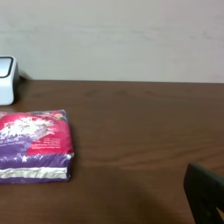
Give the depth of the red-and-purple packet seen at (26, 146) relative to the camera. Answer in a sentence.
The red-and-purple packet seen at (26, 146) is at a depth of 10.0 inches.

Estimate the distance that separates the red-and-purple packet seen at (26, 146) and the spot at pixel (211, 69). Answer in a sentence.
A string stretched from the red-and-purple packet seen at (26, 146) to the spot at pixel (211, 69) would measure 22.4 inches.

What's the distance to the spot at pixel (35, 198) from the camera position? Answer in a sentence.
From the viewpoint of this photo, the spot at pixel (35, 198) is 10.1 inches away.

Distance of the spot at pixel (211, 69) from the lens? Answer in a sentence.
From the lens, the spot at pixel (211, 69) is about 24.8 inches away.

